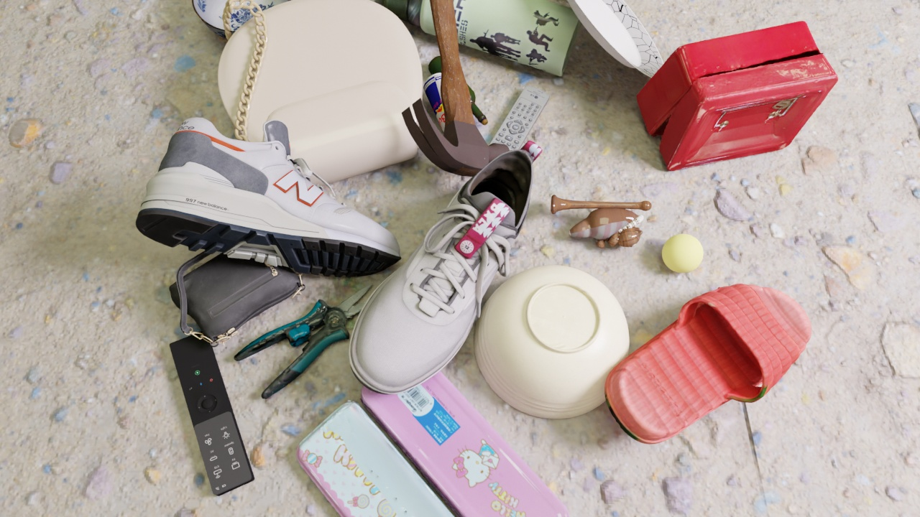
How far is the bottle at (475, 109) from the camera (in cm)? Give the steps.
Edge pixels: (433, 58), (487, 124)
Real span across the line of sight: about 9.8 cm
Span in pixels = sqrt((487 - 433)^2 + (124 - 58)^2) = 85 px
Focal length: about 660 px
Distance from the camera = focal length * real span / span in pixels = 660 * 9.8 / 85 = 76.1 cm
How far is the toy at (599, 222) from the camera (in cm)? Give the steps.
Edge pixels: (550, 202), (650, 209)
Real span across the line of sight: about 10.4 cm
Span in pixels = sqrt((650 - 550)^2 + (209 - 202)^2) = 100 px
Distance from the camera = focal length * real span / span in pixels = 660 * 10.4 / 100 = 68.6 cm
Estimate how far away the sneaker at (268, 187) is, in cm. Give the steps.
Edge pixels: (141, 203), (400, 258)
Real span across the line of sight: about 24.4 cm
Span in pixels = sqrt((400 - 141)^2 + (258 - 203)^2) = 265 px
Distance from the camera = focal length * real span / span in pixels = 660 * 24.4 / 265 = 60.8 cm
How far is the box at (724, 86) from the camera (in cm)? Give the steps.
Edge pixels: (640, 114), (836, 74)
Real span across the line of sight: about 21.5 cm
Span in pixels = sqrt((836 - 640)^2 + (114 - 74)^2) = 200 px
Distance from the camera = focal length * real span / span in pixels = 660 * 21.5 / 200 = 71.0 cm
